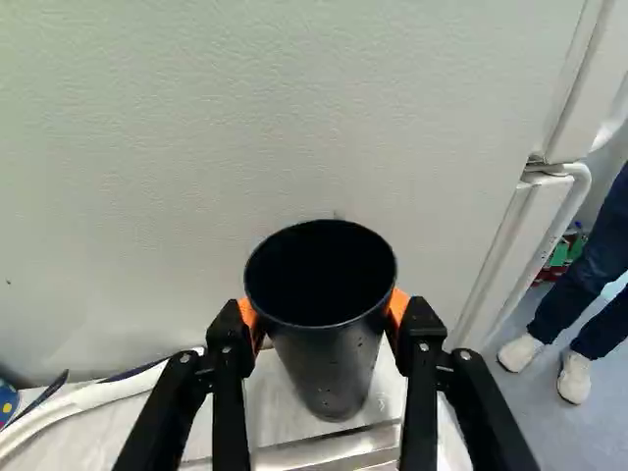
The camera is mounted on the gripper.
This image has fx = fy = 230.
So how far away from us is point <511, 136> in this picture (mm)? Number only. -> 169
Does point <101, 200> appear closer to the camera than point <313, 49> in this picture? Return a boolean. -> False
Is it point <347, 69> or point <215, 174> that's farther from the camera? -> point <215, 174>
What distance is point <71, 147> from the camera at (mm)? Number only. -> 132
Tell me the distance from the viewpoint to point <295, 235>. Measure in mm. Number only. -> 146
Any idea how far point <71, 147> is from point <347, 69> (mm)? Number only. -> 167
